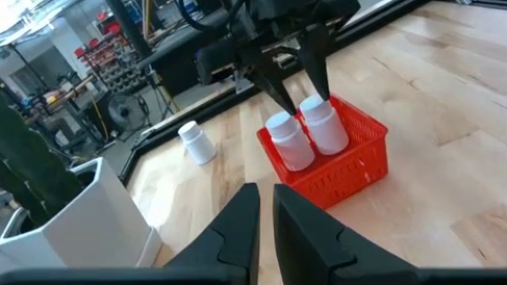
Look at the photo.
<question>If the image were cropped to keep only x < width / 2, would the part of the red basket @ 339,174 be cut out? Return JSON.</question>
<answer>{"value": "yes"}</answer>
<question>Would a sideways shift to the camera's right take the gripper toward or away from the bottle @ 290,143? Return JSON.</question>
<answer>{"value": "toward"}</answer>
